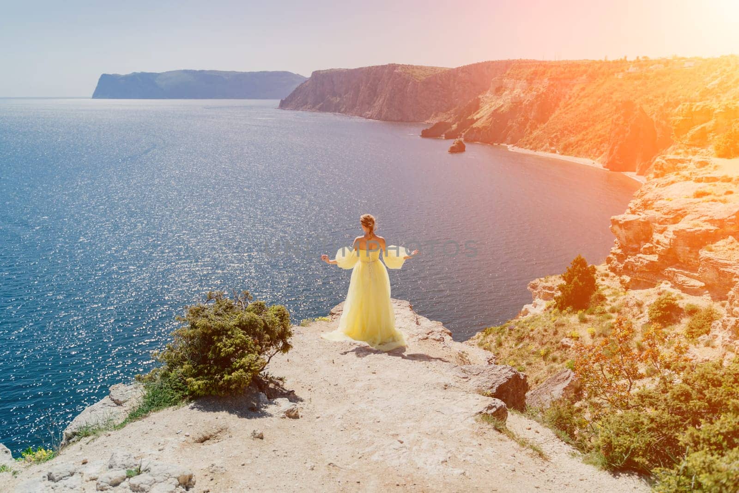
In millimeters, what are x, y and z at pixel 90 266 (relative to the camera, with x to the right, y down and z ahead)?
(-23112, 1682, 37062)

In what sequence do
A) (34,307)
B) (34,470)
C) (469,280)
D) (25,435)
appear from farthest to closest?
(469,280)
(34,307)
(25,435)
(34,470)

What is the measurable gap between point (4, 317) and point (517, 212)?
54159mm

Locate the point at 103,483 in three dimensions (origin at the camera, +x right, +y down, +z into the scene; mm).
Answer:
(-3705, 3291, 6230)

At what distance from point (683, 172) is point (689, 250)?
1083cm

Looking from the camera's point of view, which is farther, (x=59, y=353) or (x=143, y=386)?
(x=59, y=353)

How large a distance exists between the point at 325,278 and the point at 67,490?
106 ft

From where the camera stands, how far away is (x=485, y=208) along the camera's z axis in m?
61.6

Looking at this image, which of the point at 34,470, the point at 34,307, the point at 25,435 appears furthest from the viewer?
the point at 34,307

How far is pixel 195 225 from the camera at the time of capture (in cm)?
4941

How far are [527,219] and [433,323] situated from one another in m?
44.9

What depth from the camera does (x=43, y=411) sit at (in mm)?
21266

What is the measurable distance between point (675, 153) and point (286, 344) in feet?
139

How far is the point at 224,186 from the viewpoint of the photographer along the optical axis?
6919cm

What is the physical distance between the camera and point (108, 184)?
66.8m

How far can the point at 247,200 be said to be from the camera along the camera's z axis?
201 feet

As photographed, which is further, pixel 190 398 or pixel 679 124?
pixel 679 124

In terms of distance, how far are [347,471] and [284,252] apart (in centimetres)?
3712

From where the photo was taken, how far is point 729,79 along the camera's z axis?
73.4 meters

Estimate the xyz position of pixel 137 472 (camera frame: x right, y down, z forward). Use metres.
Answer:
(-3.34, 3.26, 6.45)

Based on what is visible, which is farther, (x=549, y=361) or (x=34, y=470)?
(x=549, y=361)

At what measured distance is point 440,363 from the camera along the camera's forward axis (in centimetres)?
1184

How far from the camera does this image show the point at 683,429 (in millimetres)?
7590
